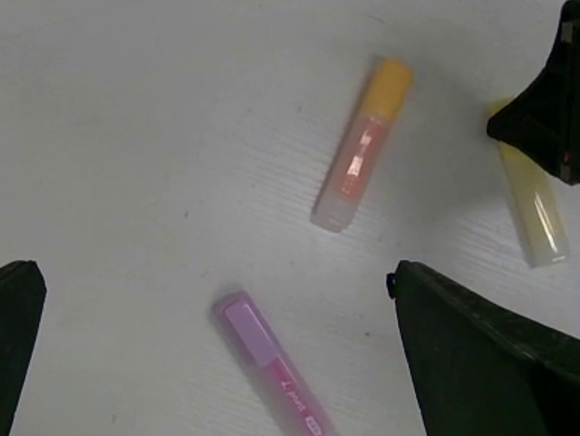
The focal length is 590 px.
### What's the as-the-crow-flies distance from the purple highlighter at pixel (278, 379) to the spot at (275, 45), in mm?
Best guess: 215 mm.

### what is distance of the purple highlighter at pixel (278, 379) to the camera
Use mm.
That's 349 mm.

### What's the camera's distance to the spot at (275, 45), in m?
Approximately 0.392 m.

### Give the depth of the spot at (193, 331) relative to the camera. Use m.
0.353 m, roughly.

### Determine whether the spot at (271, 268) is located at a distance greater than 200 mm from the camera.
Yes

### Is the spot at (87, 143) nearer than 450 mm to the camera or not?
Yes

